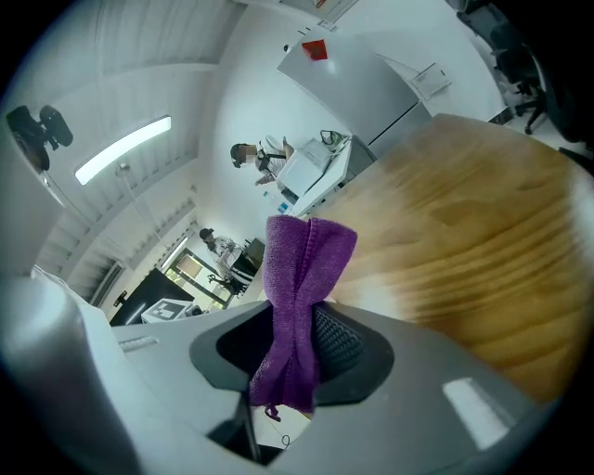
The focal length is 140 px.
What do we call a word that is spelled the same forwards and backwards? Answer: It is called a palindrome.
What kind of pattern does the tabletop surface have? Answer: It has a wavy wood-grain pattern in brown tones.
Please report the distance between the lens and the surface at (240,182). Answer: 2.47 m
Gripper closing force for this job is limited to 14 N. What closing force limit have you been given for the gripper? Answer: 14 N.
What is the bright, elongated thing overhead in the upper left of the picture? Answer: It is a lit ceiling light.
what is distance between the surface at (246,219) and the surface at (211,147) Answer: 1.72 m
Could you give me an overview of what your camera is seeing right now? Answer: You are in a bright room with white walls and a ceiling light, beside a wooden tabletop. A bunched-up piece of purple fabric is at your gripper. Two people wearing caps, a pale fridge-like cabinet and some dark office chairs are in the background.
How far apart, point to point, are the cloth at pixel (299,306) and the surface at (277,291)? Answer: 0.02 m
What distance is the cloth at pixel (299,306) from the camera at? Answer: 0.09 m
